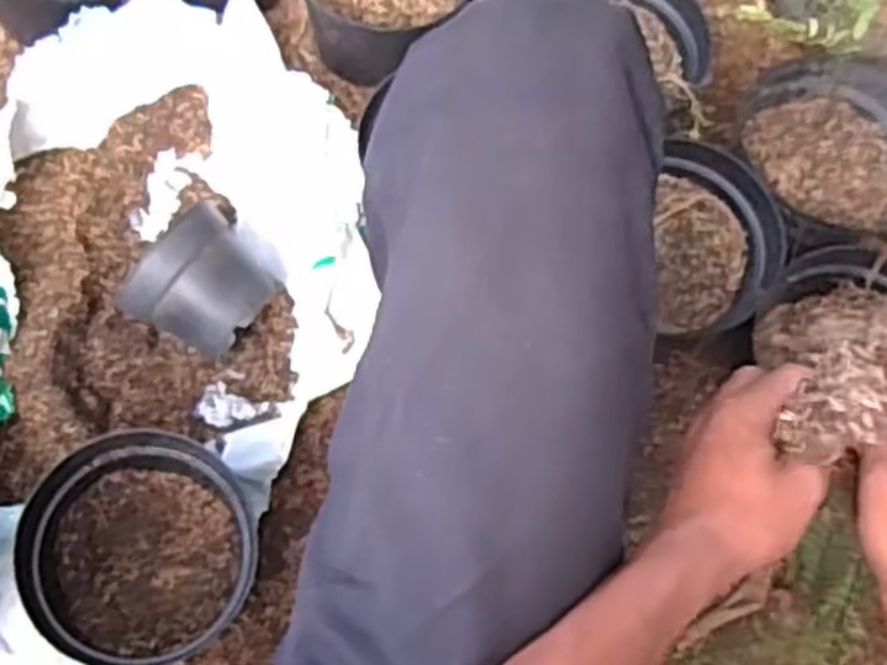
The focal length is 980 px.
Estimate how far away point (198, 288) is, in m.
0.81
